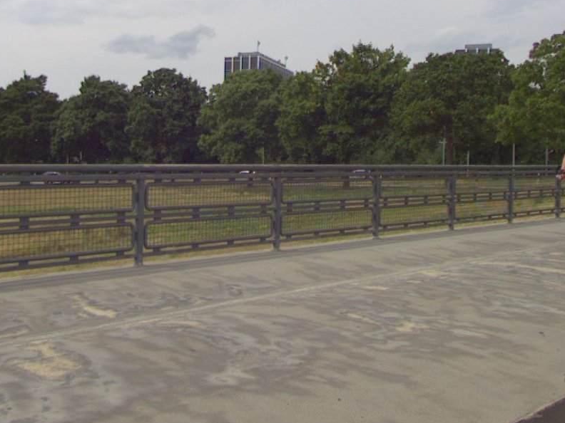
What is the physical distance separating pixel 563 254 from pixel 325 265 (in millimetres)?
3498

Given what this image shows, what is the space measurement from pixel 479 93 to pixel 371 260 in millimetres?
49234

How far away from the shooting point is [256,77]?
240 feet

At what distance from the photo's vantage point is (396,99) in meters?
62.3

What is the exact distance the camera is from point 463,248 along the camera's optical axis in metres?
9.98

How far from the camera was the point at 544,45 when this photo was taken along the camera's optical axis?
48.3 metres

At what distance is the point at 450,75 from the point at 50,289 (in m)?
37.1

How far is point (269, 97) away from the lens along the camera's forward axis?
71.9 metres

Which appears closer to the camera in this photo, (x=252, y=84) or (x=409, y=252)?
(x=409, y=252)

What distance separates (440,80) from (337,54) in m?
12.8

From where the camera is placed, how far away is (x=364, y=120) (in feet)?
204

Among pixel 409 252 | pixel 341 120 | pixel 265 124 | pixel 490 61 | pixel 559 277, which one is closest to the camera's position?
pixel 559 277

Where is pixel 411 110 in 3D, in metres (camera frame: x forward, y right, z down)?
(56.41, 9.82, -7.58)

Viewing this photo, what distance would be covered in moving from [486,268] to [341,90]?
55.1 m

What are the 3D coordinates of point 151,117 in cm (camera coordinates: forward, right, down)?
(7757, -1459, -1017)

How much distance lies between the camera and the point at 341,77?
64235 mm

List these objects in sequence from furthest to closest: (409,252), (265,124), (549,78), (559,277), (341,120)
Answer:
(265,124) > (341,120) > (549,78) > (409,252) > (559,277)

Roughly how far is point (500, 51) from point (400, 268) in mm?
53742

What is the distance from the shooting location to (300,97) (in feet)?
217

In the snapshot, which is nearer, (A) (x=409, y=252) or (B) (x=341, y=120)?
(A) (x=409, y=252)

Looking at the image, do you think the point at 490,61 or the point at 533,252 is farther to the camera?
the point at 490,61

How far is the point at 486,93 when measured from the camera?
6339cm

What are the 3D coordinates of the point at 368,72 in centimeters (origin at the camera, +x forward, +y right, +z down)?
(6622, 777, -1240)
